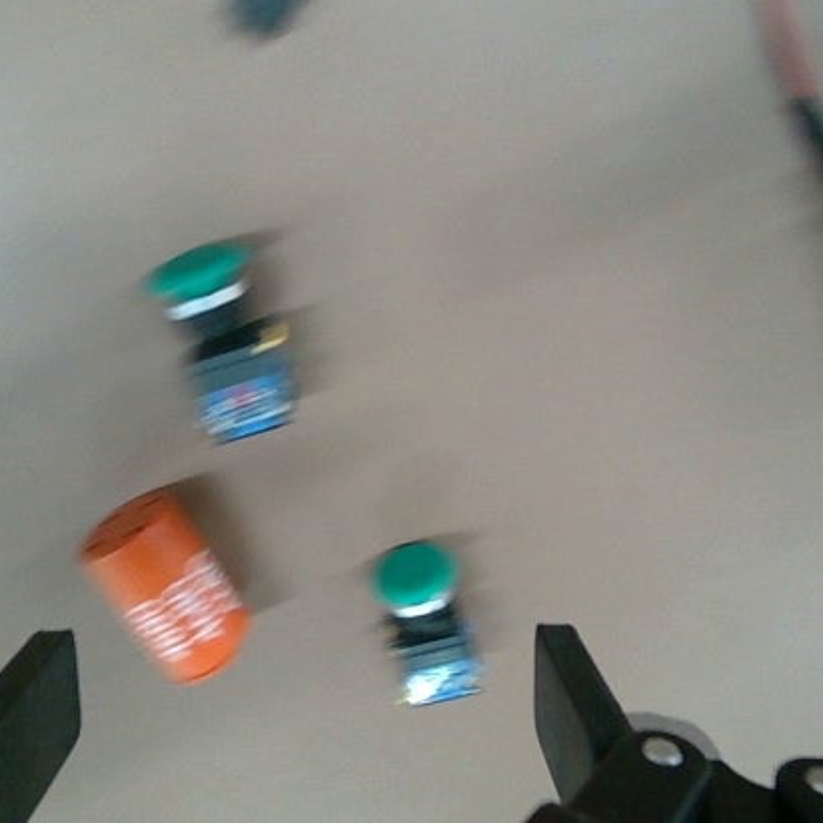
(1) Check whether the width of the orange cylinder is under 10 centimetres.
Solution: Yes
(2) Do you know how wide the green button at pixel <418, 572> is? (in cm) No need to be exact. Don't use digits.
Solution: Four centimetres
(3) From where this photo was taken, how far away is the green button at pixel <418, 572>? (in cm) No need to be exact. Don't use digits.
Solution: Thirty-seven centimetres
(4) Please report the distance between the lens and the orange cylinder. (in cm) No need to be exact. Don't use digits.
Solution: Thirty-four centimetres
